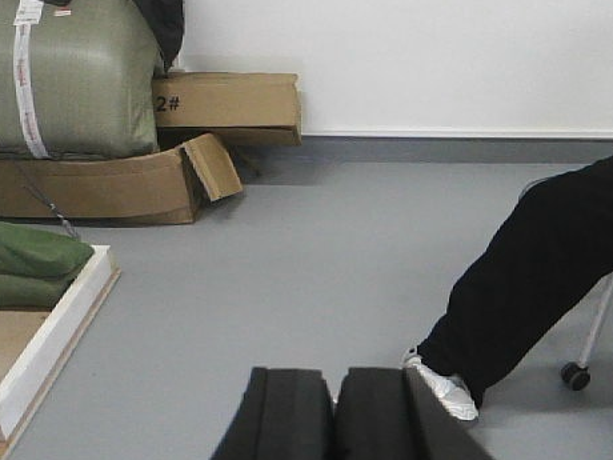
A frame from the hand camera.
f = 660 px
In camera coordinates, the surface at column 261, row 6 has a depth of 7.6 feet.
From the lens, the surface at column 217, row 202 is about 7.5 feet away.
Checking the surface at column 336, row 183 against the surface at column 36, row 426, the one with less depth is the surface at column 36, row 426.
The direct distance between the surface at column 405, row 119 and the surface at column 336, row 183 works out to 1.2 feet.
